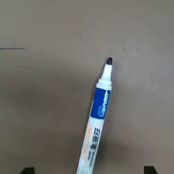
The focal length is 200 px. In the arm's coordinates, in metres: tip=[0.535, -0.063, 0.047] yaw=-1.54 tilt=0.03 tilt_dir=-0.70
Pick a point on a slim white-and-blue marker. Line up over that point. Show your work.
Slim white-and-blue marker: pixel (93, 130)
Going straight down, the gripper lands at: (92, 154)
Offset right in the image ≈ 0.001 m
Offset up in the image ≈ 0.023 m
Image right, in the arm's axes = (cos(yaw), sin(yaw)) = (cos(-1.54), sin(-1.54)) = (0.031, -1.000)
Image up, in the arm's axes = (-sin(yaw), cos(yaw)) = (1.000, 0.031)
Move = offset right * image right + offset up * image up = 0.001 * (0.031, -1.000) + 0.023 * (1.000, 0.031) = (0.023, 0.000) m
Target = tip + move = (0.535, -0.063) + (0.023, 0.000) = (0.558, -0.063) m
Length of the move = sqrt(0.023^2 + 0.000^2) = 0.023 m
Lined up before moving (within 0.02 m)? 0.023 >= 0.02, so no
